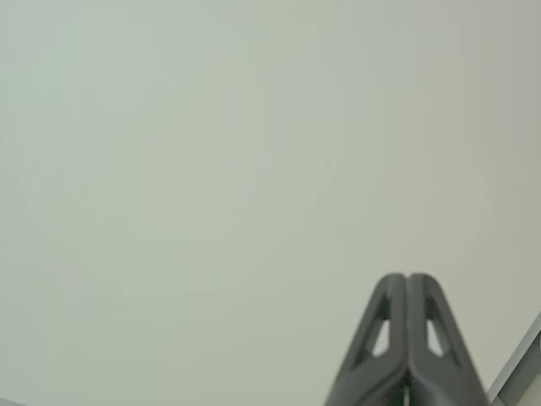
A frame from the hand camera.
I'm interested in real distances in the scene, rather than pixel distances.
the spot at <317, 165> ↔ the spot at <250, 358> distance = 36.4 cm
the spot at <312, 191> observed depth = 77.0 cm
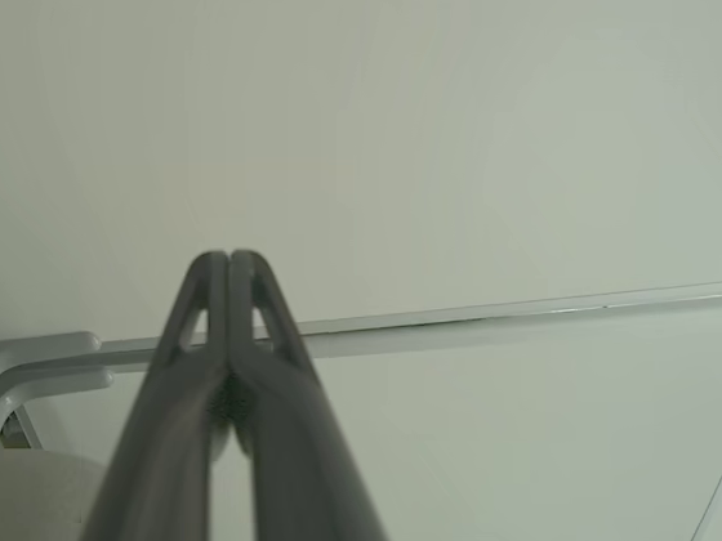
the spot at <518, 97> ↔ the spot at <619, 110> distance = 11.9 cm
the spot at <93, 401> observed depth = 99.0 cm
